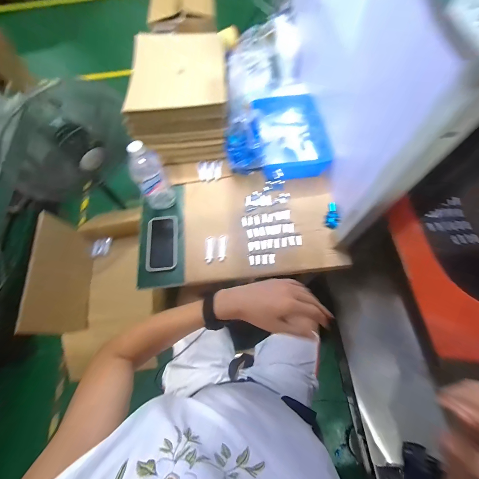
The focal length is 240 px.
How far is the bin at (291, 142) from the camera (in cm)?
82.3
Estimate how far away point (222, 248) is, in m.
0.702
